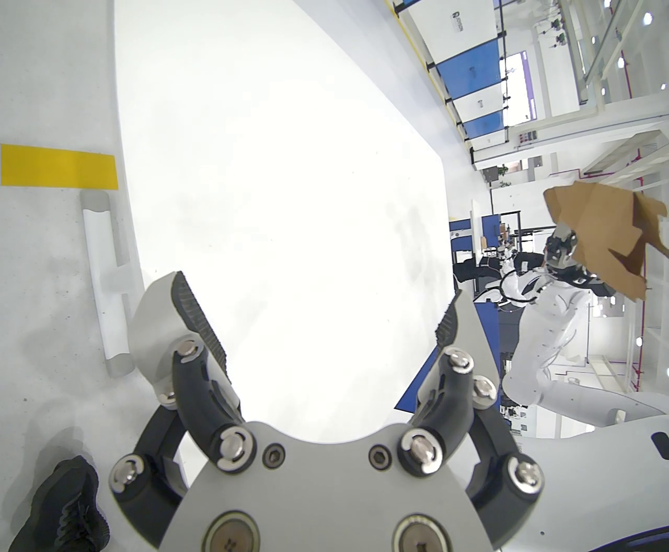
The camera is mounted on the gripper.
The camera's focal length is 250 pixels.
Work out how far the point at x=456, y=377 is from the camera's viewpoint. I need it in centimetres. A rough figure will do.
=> 8cm.
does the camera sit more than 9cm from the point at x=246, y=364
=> Yes.
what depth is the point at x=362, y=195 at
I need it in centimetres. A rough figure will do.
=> 39cm.
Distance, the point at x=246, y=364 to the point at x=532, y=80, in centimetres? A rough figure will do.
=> 747cm.
